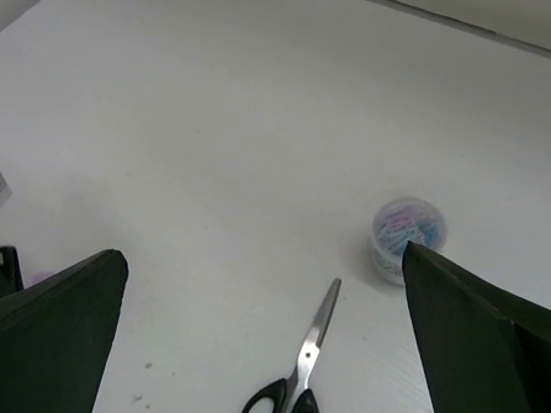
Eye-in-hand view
Can you see whether the spot at pixel [152, 121] or the spot at pixel [332, 366] is farther from the camera? Tell me briefly. The spot at pixel [152, 121] sits farther back.
What is the direct line distance between the spot at pixel [517, 289] and the spot at pixel [78, 332]? (in centimetres) Tell me briefly. Straight line: 37.6 cm.
How far does the camera sit from the spot at pixel [78, 332]? (in centimetres) Tell me briefly. Estimated at 11.5 cm.
Seen from the camera, which is farther off, the spot at pixel [517, 289] or the spot at pixel [136, 169]? Tell me briefly. That would be the spot at pixel [136, 169].
which of the spot at pixel [255, 121] and the spot at pixel [435, 227] does the camera see from farther away
Tell me briefly. It would be the spot at pixel [255, 121].
What is the true 3D distance from the spot at pixel [332, 366] to the spot at pixel [152, 121]? (in centimetres) Tell me briefly. Estimated: 34.0 cm.
